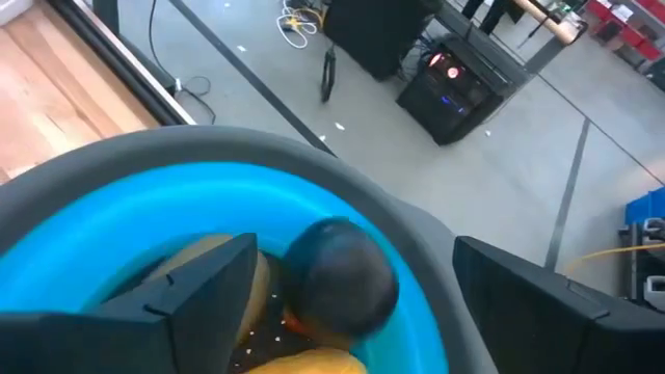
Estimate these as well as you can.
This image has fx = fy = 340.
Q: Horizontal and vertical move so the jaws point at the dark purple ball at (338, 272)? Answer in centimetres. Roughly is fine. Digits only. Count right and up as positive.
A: (-1, -3)
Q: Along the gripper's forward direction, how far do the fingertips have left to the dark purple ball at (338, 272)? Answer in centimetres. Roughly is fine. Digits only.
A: 3
